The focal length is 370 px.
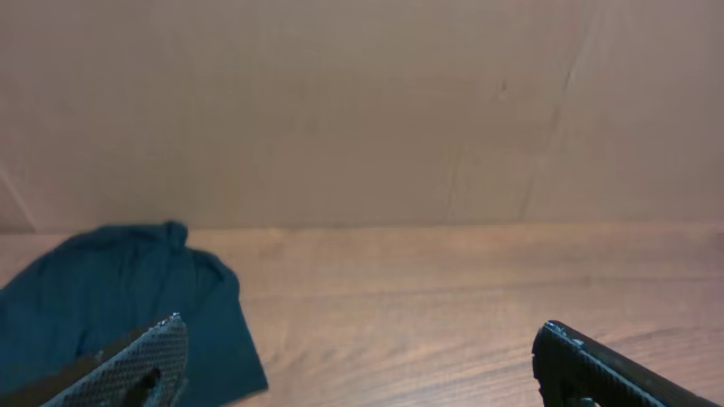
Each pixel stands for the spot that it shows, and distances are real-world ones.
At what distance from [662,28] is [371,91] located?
421 mm

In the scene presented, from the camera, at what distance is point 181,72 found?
0.466 meters

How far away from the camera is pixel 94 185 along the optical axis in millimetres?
543

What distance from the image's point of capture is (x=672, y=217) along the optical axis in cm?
71.6

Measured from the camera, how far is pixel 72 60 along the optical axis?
1.454 feet

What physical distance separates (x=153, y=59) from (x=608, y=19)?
1.976ft

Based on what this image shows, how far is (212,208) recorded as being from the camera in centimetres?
58.9

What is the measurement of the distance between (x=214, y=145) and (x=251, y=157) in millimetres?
54

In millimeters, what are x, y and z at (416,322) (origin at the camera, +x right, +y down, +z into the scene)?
(66, 147, 456)

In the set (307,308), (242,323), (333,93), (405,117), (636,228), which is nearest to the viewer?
(242,323)

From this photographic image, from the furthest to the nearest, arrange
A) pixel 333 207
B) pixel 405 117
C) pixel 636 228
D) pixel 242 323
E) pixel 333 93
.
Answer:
1. pixel 636 228
2. pixel 333 207
3. pixel 405 117
4. pixel 333 93
5. pixel 242 323

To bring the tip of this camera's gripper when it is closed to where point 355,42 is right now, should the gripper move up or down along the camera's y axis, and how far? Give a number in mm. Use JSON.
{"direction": "up", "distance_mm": 242}

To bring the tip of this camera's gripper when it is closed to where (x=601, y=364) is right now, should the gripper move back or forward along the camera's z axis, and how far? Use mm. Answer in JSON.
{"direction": "back", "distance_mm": 25}

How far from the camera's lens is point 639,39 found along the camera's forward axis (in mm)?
518

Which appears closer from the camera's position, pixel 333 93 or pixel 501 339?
pixel 501 339

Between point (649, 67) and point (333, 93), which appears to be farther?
point (649, 67)

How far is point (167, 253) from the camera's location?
1.734ft

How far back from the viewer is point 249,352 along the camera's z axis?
404 mm

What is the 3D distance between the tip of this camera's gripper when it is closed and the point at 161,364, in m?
0.047

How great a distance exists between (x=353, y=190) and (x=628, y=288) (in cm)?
43.2

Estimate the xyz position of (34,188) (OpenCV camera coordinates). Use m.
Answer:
(-0.485, -0.024, 0.536)

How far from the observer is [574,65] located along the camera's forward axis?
0.527 metres

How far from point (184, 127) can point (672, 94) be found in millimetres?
740

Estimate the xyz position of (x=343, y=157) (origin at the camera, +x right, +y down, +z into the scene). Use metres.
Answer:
(-0.031, -0.071, 0.563)

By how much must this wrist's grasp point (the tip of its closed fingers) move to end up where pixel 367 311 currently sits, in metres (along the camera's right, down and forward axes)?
(0.006, 0.103, 0.374)

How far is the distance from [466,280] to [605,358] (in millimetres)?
475

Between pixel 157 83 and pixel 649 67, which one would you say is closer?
pixel 157 83
